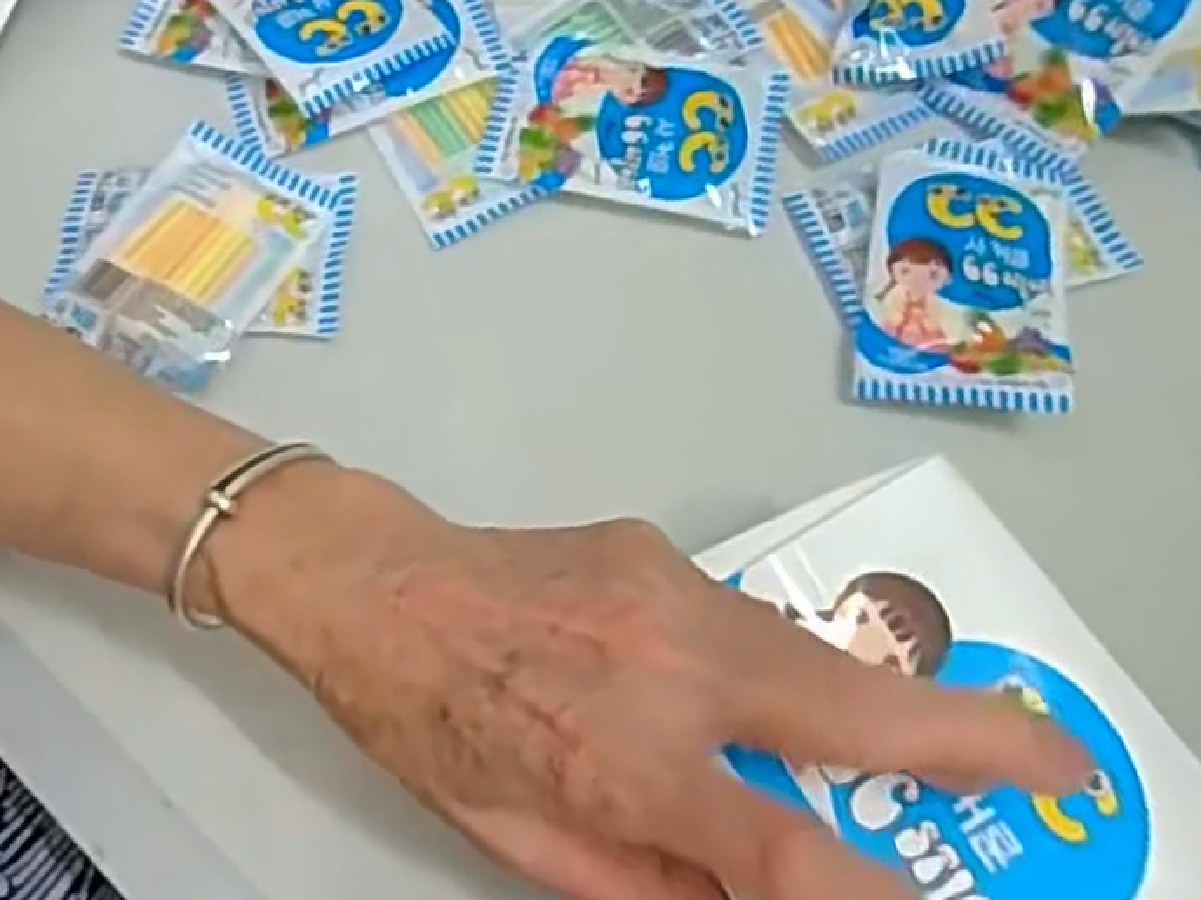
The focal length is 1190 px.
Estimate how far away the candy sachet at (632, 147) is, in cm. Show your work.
Edges: (493, 107), (775, 164)
Actual size ≈ 10.5 cm
Apparent size = sqrt((775 - 493)^2 + (164 - 107)^2) = 288 px
Distance = focal length * actual size / apparent size = 1190 * 10.5 / 288 = 43.4 cm
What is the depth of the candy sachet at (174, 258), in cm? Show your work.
Edges: (275, 164), (114, 359)
Actual size ≈ 8.8 cm
Apparent size = sqrt((275 - 114)^2 + (359 - 164)^2) = 253 px
Distance = focal length * actual size / apparent size = 1190 * 8.8 / 253 = 41.4 cm
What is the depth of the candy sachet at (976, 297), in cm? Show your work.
Edges: (962, 153), (962, 407)
Actual size ≈ 8.6 cm
Apparent size = 407 - 153 = 254 px
Distance = focal length * actual size / apparent size = 1190 * 8.6 / 254 = 40.3 cm
